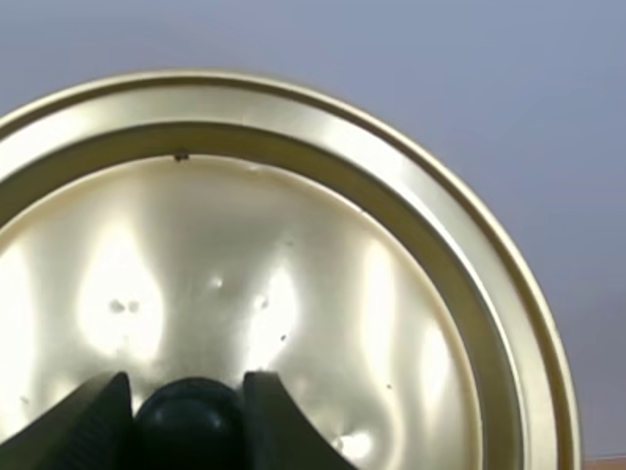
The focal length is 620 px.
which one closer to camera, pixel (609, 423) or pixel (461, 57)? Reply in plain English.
The nearer one is pixel (461, 57).
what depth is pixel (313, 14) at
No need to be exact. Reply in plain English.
Roughly 0.29 m from the viewpoint.
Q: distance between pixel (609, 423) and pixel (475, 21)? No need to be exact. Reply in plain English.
My estimate is 0.36 m.
